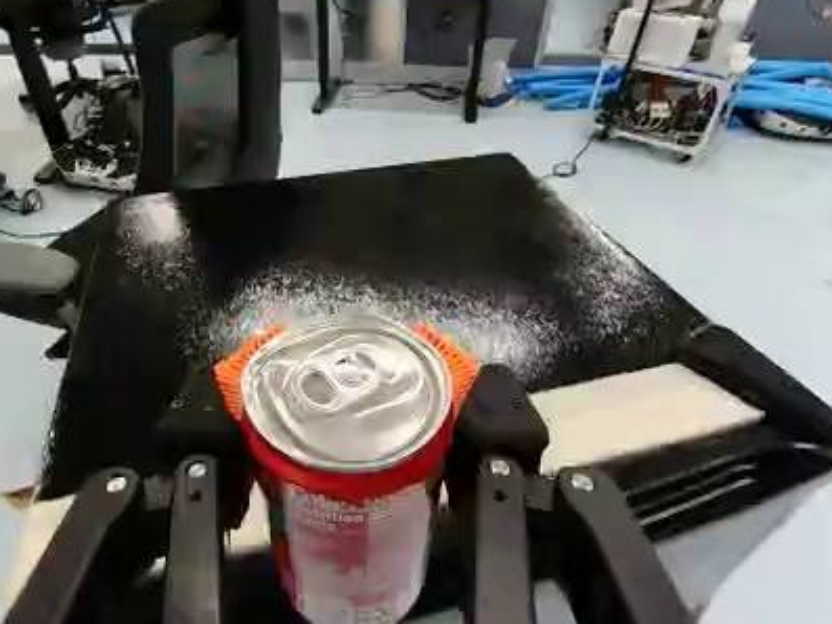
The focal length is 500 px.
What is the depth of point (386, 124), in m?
2.847
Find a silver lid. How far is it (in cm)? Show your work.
Pixel: (346, 394)
Edge pixels: (242, 393), (449, 393)
Apparent span = 449 - 242 = 207 px
True span ≈ 5.7 cm
Distance from the camera = focal length * true span / apparent span = 500 * 5.7 / 207 = 13.8 cm
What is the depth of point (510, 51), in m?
2.959
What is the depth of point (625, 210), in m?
2.082
